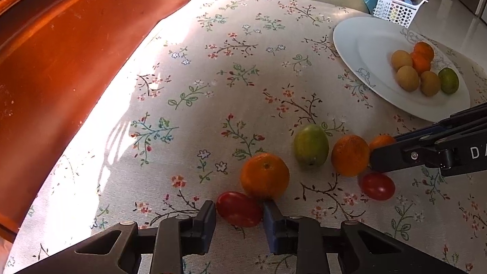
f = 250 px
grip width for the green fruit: 2.8 cm.
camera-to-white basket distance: 94.2 cm.
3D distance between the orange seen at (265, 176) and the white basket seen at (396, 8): 129.0 cm.
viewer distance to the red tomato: 15.4 cm.
